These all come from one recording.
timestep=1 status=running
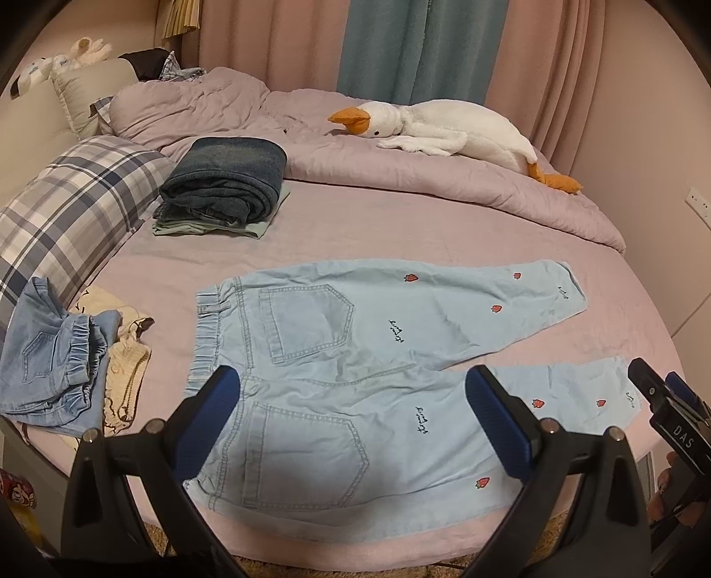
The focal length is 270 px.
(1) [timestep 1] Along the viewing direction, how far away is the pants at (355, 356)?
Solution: approximately 31.0 cm
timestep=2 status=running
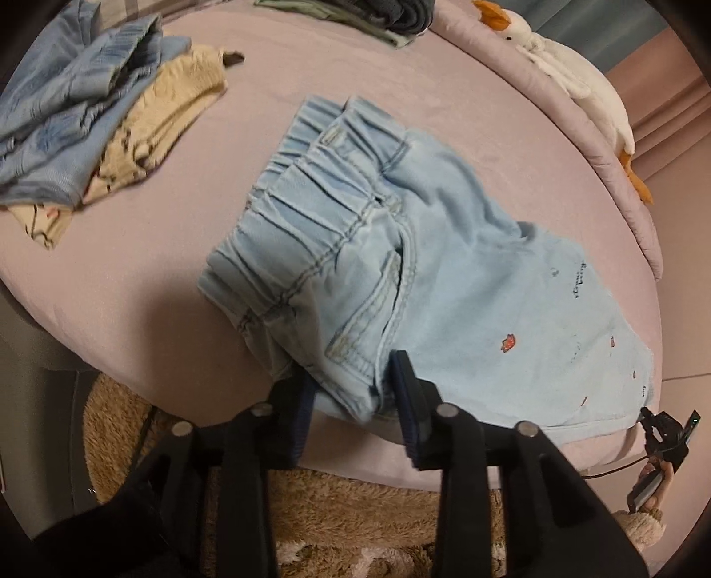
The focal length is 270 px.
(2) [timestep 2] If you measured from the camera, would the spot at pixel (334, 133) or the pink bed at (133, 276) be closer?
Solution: the pink bed at (133, 276)
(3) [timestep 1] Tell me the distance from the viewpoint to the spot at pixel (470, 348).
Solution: approximately 33.4 cm
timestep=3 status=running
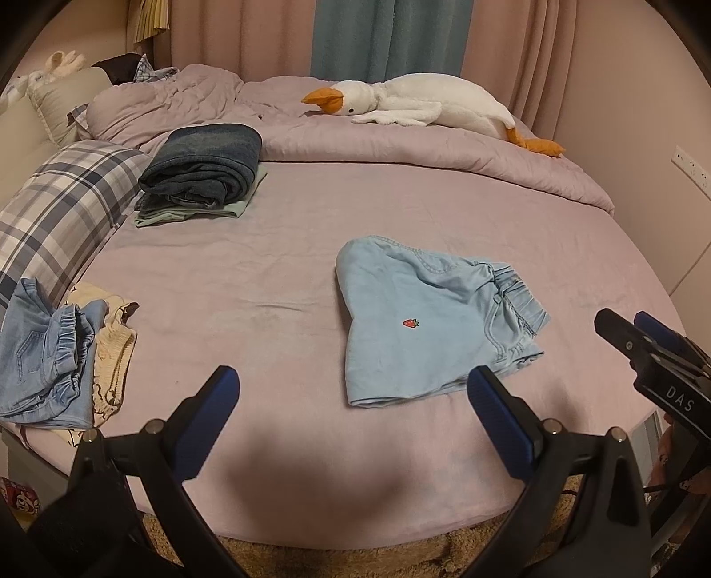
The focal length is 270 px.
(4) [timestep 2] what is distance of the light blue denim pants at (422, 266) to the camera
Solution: approximately 13.9 cm
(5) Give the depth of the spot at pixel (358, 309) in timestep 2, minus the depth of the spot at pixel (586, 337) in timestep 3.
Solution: -19.2 cm
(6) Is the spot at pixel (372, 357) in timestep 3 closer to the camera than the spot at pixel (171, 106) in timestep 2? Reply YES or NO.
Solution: NO
